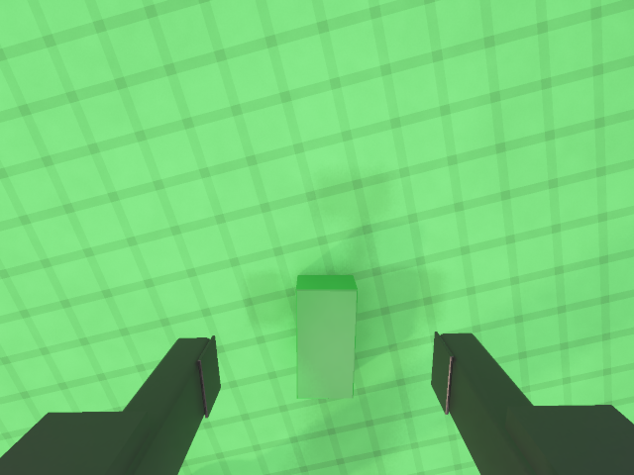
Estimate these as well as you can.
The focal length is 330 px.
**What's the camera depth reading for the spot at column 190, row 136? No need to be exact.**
about 203 mm

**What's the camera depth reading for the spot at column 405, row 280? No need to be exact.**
about 230 mm

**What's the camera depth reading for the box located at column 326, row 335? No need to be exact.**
about 210 mm

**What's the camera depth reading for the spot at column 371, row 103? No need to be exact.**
about 200 mm

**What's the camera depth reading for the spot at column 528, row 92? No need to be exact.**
about 200 mm

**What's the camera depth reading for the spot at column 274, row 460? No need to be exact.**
about 268 mm

